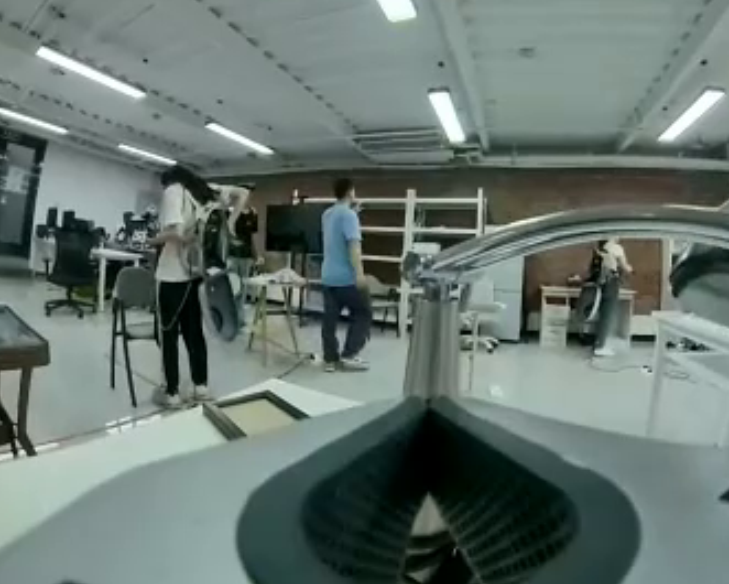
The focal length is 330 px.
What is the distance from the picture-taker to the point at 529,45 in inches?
79.99

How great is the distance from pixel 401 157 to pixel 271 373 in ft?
11.118

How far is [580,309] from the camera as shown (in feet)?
10.881

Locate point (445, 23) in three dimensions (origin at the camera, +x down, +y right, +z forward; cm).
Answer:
(-174.8, 49.2, 167.5)

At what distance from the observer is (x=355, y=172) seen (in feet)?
16.434

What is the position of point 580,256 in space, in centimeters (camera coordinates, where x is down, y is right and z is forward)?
(-39.1, 291.5, 391.8)

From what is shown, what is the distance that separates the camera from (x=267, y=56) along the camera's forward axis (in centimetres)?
270.8

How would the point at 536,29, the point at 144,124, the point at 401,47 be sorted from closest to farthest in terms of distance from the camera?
the point at 536,29 < the point at 401,47 < the point at 144,124

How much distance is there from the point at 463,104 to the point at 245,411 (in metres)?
3.776

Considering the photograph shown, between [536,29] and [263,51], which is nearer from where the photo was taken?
[536,29]

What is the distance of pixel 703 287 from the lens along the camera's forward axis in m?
0.109

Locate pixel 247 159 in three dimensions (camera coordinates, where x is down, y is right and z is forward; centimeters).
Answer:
(-211.8, -198.9, 514.8)

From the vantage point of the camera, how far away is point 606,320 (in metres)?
3.117

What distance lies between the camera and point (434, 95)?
253.0 cm

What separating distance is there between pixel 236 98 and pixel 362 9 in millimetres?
2336

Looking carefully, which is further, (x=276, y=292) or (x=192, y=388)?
(x=276, y=292)

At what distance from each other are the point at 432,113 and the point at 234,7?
8.504 ft

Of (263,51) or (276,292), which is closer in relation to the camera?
(263,51)

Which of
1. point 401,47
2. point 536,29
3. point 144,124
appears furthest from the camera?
point 144,124

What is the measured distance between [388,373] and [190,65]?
366.5 centimetres

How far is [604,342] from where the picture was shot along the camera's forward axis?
3.176 metres

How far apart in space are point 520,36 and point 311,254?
3673 mm

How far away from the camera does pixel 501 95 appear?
2.965m
